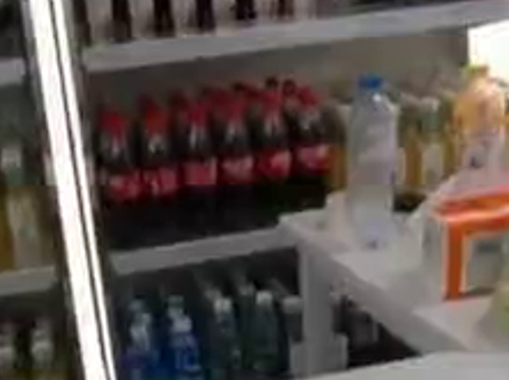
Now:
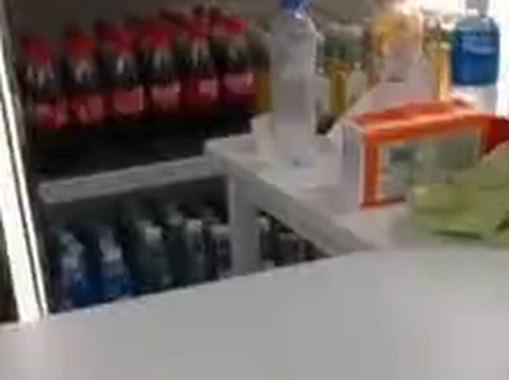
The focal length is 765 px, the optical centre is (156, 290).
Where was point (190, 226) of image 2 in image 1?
[260, 298]
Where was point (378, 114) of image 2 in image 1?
[461, 202]
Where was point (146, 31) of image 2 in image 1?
[219, 104]
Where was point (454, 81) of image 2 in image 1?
out of view
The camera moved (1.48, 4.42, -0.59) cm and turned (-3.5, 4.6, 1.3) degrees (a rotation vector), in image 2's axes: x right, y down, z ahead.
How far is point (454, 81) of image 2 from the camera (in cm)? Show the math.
Match in image 1: out of view, so can't triangulate
Estimated depth ≈ 98.4 cm
